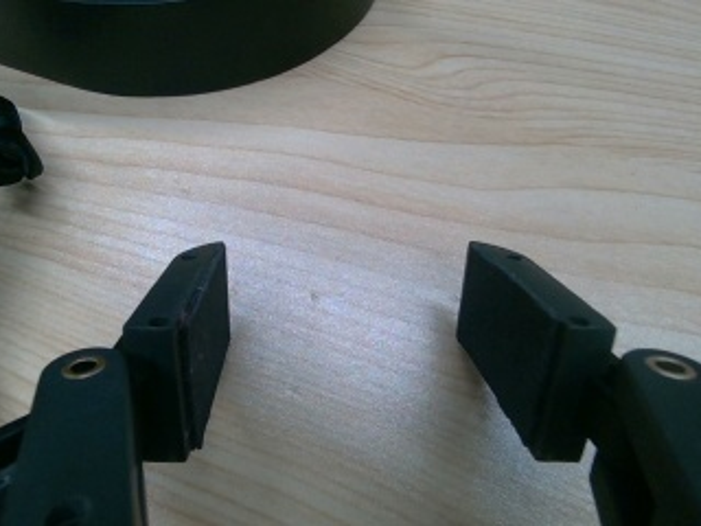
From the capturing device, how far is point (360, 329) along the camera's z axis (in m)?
0.110

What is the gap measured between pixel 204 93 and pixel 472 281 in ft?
0.333

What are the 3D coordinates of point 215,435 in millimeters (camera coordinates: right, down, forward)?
(-28, 35, 96)

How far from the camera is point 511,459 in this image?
0.099 meters

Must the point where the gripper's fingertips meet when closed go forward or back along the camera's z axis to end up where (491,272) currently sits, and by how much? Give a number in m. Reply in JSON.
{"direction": "back", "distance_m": 0.028}

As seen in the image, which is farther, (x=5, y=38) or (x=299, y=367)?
(x=5, y=38)

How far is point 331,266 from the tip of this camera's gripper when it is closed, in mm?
8

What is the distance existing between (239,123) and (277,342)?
0.226 feet

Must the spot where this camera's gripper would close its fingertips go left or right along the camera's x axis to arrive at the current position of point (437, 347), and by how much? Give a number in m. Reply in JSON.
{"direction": "right", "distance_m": 0.021}

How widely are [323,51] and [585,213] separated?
9.3 cm

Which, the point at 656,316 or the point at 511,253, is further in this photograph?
the point at 656,316

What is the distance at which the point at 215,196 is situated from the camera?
0.125 metres

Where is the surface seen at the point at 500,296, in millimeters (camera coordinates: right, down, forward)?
(25, 6, 83)

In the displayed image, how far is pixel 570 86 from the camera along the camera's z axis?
0.509 ft

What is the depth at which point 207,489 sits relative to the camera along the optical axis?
0.091m

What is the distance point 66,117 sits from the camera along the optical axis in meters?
0.135

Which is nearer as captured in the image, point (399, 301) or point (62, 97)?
point (399, 301)

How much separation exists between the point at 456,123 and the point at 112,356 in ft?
0.383

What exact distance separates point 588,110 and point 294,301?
10.8 centimetres

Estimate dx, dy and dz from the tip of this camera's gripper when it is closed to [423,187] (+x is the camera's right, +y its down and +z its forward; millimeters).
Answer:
(21, -27, 19)

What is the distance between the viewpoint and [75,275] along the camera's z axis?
110mm

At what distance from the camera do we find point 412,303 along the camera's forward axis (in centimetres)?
11.4

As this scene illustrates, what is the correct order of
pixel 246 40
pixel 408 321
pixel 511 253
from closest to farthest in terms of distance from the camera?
pixel 511 253 → pixel 408 321 → pixel 246 40

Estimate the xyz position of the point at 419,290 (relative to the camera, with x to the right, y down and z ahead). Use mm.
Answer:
(16, 7, 116)

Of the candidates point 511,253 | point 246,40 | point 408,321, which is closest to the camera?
point 511,253

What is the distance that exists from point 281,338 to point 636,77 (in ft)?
0.461

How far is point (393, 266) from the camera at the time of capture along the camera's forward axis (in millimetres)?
118
